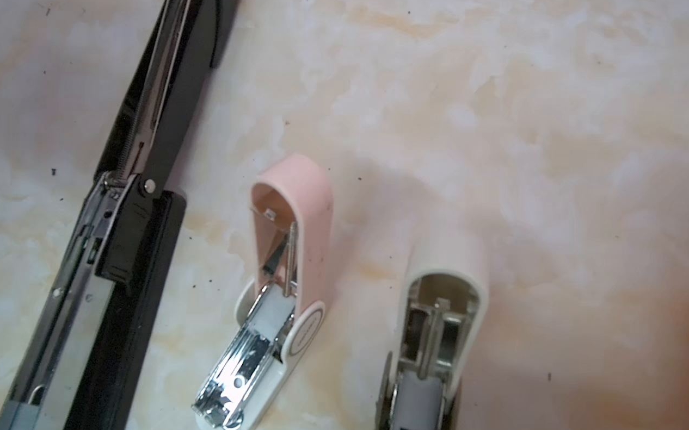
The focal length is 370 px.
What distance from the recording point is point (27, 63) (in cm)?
24.6

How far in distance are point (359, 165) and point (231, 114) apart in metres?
0.08

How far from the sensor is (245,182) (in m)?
0.19

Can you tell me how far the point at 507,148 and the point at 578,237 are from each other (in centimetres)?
5.0

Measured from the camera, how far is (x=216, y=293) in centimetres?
17.0

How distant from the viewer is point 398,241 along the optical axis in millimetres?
165

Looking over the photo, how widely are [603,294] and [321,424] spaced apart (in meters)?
0.12

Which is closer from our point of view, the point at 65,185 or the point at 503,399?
the point at 503,399

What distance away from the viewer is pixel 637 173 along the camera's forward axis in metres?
0.16

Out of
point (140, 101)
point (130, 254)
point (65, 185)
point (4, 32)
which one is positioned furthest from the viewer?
point (4, 32)

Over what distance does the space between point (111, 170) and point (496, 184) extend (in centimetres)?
17.5

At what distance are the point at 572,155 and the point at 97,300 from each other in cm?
21.5

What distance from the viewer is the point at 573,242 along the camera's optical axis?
153 millimetres

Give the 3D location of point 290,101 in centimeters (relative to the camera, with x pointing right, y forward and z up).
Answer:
(-2.9, 20.4, 5.6)

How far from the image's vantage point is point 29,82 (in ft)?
0.79

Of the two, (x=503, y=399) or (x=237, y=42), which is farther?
(x=237, y=42)

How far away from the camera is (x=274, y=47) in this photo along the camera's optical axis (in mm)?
220

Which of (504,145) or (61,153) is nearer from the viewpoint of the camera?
(504,145)

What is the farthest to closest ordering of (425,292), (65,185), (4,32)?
(4,32) > (65,185) > (425,292)

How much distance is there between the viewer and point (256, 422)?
14.1 centimetres

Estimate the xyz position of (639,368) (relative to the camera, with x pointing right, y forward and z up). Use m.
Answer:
(0.113, 0.132, -0.055)

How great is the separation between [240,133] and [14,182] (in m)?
0.13

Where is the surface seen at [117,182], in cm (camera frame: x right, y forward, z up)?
(-10.1, 16.9, 1.3)
